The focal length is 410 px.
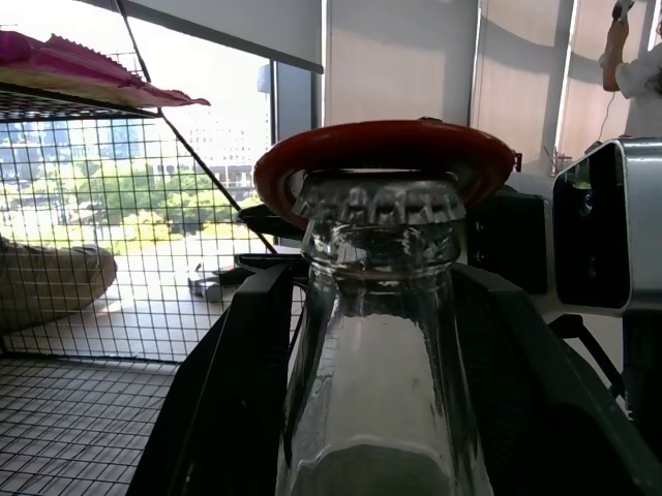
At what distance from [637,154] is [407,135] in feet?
0.224

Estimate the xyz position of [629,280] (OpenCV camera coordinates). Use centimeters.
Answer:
(6.9, 0.7, 9.4)

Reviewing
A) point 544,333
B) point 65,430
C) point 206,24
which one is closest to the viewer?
point 544,333

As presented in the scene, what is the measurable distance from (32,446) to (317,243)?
0.269 m

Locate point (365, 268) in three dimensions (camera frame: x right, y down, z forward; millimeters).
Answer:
(6, 4, 80)

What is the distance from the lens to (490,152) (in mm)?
69

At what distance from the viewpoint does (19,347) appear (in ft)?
1.179

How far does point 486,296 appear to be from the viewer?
0.276ft

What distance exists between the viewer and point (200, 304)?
0.473 meters

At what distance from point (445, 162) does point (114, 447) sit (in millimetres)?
265

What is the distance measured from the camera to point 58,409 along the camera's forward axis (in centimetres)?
28.1

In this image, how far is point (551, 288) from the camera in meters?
0.145

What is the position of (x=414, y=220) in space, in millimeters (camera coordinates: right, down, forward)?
(15, -6, 77)

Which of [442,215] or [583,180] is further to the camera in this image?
[583,180]

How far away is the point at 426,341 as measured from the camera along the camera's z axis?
0.080 m

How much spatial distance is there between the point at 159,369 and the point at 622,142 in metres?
0.340

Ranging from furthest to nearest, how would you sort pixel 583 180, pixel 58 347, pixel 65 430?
pixel 58 347 → pixel 65 430 → pixel 583 180

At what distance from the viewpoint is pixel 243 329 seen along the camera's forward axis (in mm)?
75

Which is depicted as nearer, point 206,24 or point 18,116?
point 18,116

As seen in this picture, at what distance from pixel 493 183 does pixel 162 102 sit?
0.749 feet

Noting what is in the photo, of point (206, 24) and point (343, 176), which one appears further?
point (206, 24)

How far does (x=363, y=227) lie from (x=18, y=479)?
10.30 inches

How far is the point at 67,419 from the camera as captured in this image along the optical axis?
10.67 inches
